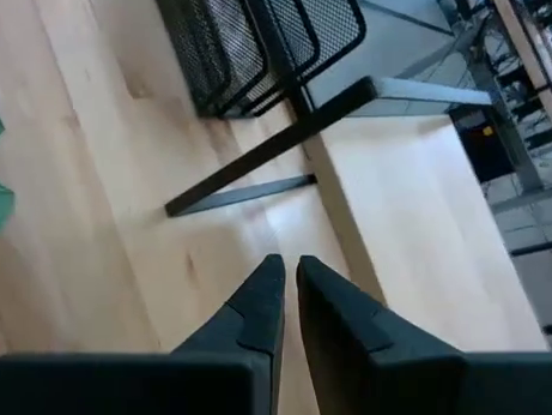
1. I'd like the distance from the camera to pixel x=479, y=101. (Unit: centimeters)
The depth is 29.2 cm.
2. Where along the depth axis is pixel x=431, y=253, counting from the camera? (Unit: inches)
Pixel x=431, y=253 sits about 9.1 in away.
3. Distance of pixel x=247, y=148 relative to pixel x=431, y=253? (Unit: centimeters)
I get 20.3 cm.
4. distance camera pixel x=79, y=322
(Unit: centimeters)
It's roughly 22.5 cm from the lens.
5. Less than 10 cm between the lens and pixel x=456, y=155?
no
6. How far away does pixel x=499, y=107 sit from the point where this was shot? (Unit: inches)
The depth is 95.0 in.
